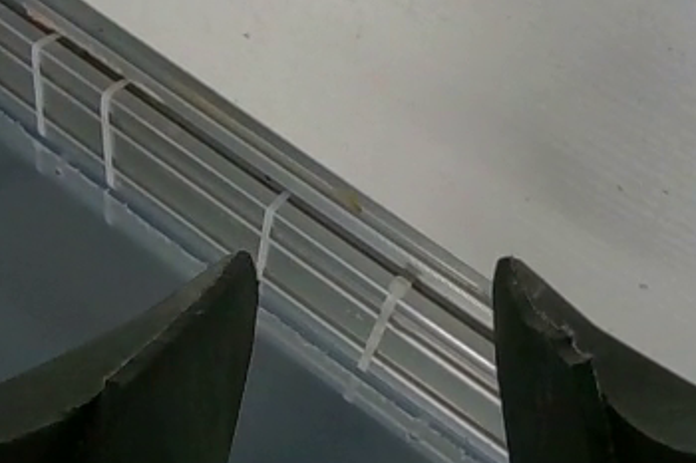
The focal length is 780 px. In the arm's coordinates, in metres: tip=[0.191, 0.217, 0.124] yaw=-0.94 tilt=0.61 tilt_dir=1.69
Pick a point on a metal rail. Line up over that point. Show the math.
Metal rail: at (227, 175)
Spot straight below the gripper: (586, 59)
Error right in the image ≈ -0.162 m
Error up in the image ≈ -0.102 m
Image right, in the arm's axes = (cos(yaw), sin(yaw)) = (cos(-0.94), sin(-0.94)) = (0.590, -0.808)
Image up, in the arm's axes = (-sin(yaw), cos(yaw)) = (0.808, 0.590)
Move = error right × image right + error up × image up = -0.162 × (0.590, -0.808) + (-0.102) × (0.808, 0.590) = (-0.178, 0.071) m
Target = tip + move = (0.191, 0.217) + (-0.178, 0.071) = (0.013, 0.288) m
Length of the move = √((-0.178)² + 0.071²) = 0.192 m
Lined up before the move (within 0.02 m)? 0.192 ≥ 0.02, so no
